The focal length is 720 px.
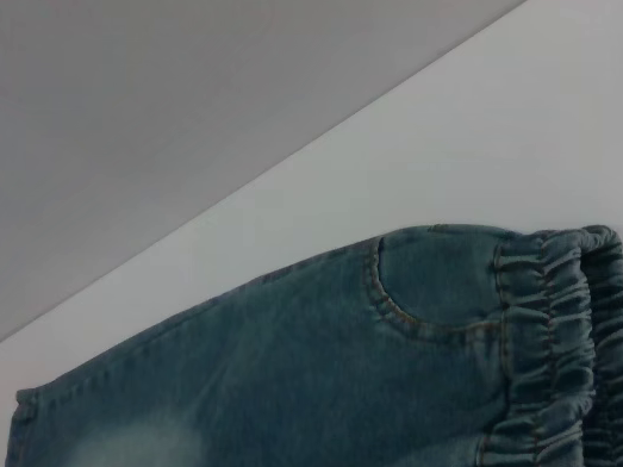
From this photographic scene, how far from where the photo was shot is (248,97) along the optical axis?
1.541 feet

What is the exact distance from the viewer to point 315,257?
438mm

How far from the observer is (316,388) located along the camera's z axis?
395 millimetres

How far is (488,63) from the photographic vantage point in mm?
421

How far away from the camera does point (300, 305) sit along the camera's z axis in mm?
426

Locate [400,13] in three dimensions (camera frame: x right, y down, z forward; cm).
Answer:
(5.2, -12.9, 42.1)

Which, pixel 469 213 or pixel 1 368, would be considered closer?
pixel 469 213

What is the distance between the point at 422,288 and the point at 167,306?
0.814 ft

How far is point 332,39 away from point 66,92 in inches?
6.60

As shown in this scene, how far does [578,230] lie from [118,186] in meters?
0.346

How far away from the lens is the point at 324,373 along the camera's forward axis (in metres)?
0.395

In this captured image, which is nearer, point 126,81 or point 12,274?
point 126,81

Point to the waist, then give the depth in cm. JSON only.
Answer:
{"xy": [569, 371], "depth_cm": 29.3}

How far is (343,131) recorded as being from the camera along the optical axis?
49.3cm

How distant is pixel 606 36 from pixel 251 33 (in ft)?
0.642

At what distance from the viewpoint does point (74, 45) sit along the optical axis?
1.383 feet

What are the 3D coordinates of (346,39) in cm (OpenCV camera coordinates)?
(2.1, -11.7, 43.5)
